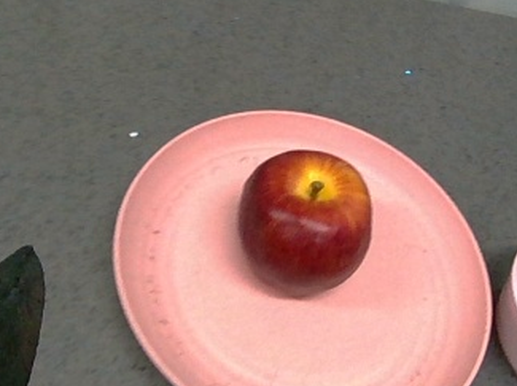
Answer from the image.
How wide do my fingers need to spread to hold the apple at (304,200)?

about 7.2 centimetres

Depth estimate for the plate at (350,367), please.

about 36.0 centimetres

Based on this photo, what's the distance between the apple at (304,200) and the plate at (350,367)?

about 10.3 centimetres

